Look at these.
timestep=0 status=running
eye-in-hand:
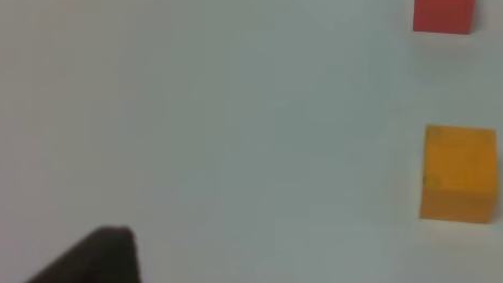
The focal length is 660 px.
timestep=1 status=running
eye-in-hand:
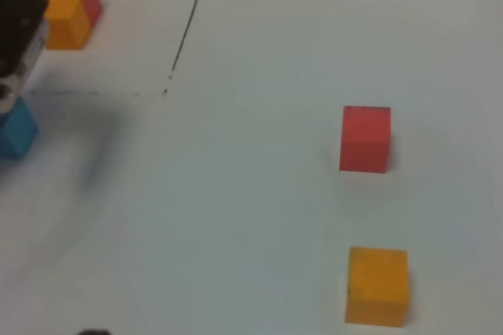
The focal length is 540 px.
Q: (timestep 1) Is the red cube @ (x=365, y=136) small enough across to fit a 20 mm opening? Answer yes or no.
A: No
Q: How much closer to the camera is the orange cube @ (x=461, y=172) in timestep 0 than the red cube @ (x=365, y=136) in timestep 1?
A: 83 mm
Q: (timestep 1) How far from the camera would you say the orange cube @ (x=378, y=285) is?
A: 357 mm
